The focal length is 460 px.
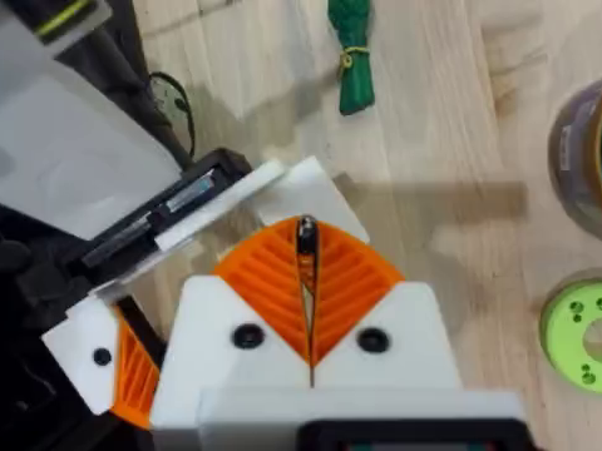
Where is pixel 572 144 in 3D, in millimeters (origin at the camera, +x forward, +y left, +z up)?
(309, -183, 55)

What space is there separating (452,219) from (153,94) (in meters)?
0.286

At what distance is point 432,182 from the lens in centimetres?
38.3

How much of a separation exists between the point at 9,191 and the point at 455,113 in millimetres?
322

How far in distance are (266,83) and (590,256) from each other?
0.995ft

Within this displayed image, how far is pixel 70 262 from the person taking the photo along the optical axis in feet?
0.742

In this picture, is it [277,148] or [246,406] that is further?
[277,148]

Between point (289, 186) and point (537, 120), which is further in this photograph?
point (537, 120)

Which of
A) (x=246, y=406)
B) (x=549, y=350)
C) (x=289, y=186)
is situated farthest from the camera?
(x=549, y=350)

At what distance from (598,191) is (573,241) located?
10.5cm

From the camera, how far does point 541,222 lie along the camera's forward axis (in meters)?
0.373

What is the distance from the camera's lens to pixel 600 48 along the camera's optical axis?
0.354 metres

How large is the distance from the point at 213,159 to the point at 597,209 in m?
0.251

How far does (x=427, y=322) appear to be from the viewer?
0.140m

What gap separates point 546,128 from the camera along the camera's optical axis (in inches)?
14.40

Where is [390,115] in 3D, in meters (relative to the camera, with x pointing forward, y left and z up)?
(0.384, -0.075, 0.092)

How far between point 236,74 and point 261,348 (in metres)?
0.320

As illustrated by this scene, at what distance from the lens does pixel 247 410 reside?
0.354 ft

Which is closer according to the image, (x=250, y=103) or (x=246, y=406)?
(x=246, y=406)

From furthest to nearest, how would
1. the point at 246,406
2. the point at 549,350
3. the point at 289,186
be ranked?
the point at 549,350 → the point at 289,186 → the point at 246,406

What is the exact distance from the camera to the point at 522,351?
0.385m

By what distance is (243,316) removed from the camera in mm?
151

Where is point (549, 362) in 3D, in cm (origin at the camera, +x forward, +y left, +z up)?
(38.2, -20.6, -11.4)
